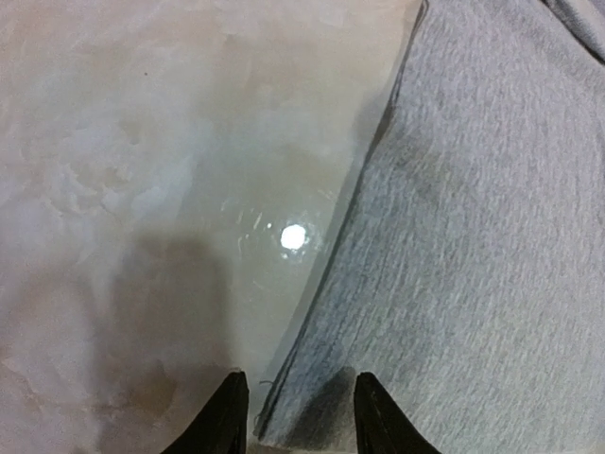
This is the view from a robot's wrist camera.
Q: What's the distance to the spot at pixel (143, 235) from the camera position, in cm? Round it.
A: 10 cm.
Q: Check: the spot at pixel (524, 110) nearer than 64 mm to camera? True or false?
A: False.
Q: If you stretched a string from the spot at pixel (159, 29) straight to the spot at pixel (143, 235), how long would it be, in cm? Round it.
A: 8 cm.
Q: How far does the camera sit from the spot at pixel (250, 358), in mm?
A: 98 mm.
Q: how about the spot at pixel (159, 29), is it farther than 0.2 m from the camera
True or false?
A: False.
